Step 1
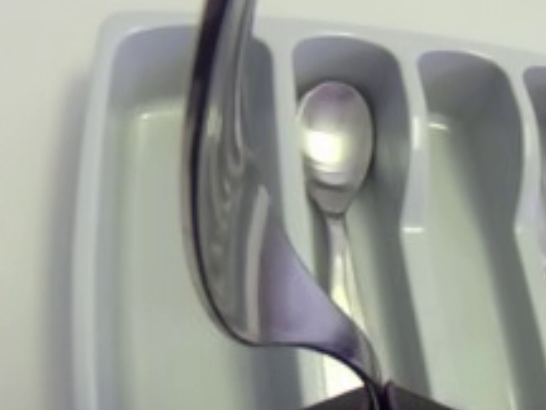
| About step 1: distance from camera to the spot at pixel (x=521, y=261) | 11 inches |
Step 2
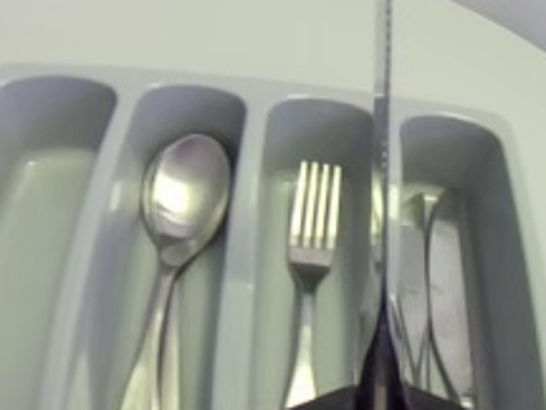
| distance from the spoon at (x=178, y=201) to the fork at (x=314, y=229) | 3 inches |
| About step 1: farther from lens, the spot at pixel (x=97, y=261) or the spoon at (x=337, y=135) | the spoon at (x=337, y=135) |
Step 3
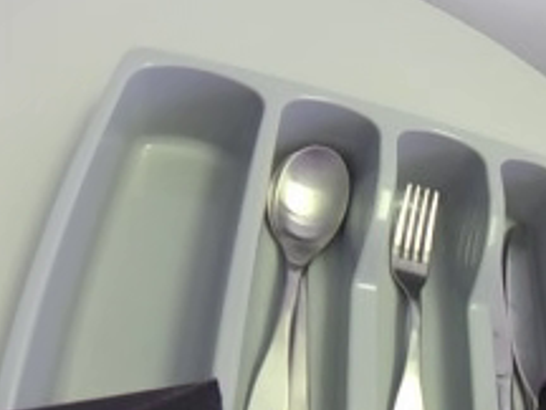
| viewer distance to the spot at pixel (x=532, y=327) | 12 inches |
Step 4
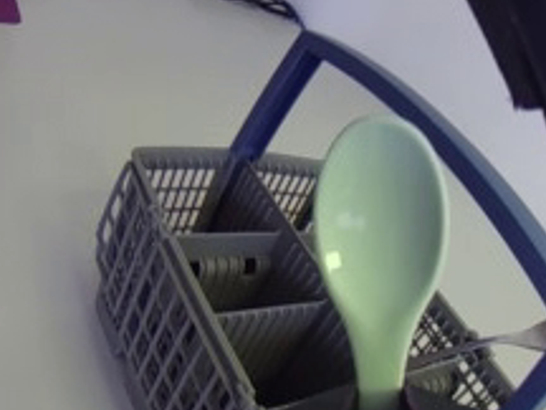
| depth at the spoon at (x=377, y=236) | 4 inches |
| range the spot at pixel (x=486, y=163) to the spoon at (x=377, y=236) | 5 inches |
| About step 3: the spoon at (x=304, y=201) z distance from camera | 12 inches |
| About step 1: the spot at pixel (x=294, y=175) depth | 9 inches |
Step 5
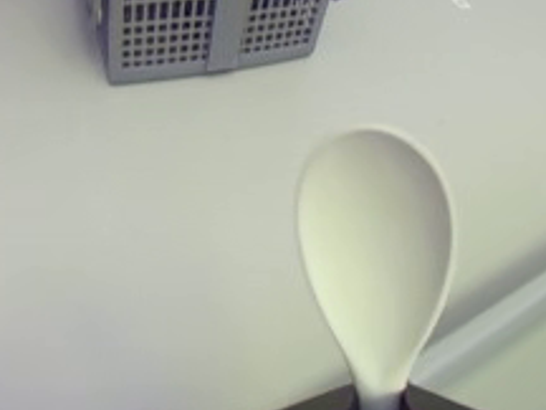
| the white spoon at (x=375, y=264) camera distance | 4 inches |
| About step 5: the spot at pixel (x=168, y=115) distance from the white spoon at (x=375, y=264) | 10 inches |
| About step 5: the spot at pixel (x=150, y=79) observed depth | 14 inches |
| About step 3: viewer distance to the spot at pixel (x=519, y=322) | 12 inches |
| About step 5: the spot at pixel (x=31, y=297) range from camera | 10 inches |
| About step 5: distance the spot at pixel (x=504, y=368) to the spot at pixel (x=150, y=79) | 11 inches |
